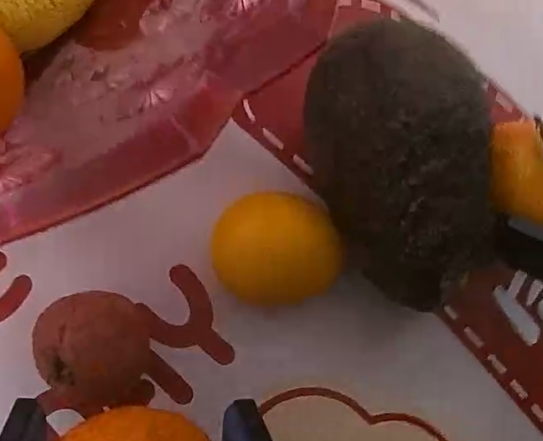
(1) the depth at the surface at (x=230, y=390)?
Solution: approx. 14.5cm
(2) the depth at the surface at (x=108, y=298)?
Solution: approx. 12.9cm
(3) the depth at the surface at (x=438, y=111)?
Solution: approx. 12.5cm
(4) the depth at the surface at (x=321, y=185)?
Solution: approx. 13.9cm
